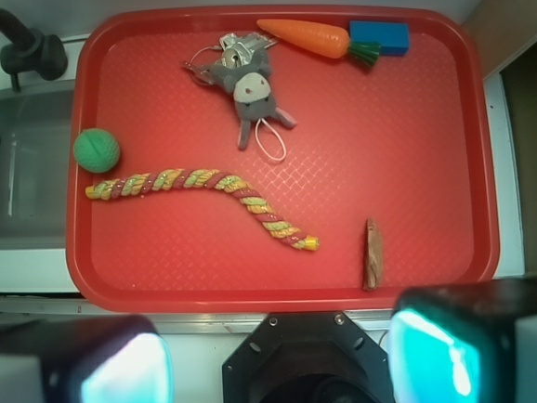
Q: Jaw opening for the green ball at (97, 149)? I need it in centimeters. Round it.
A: Close to 4 centimeters.
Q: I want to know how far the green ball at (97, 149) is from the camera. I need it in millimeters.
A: Somewhere near 264 millimeters.
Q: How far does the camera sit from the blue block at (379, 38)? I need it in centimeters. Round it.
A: Close to 30 centimeters.
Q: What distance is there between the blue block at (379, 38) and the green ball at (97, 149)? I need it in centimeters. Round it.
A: Around 29 centimeters, point to point.
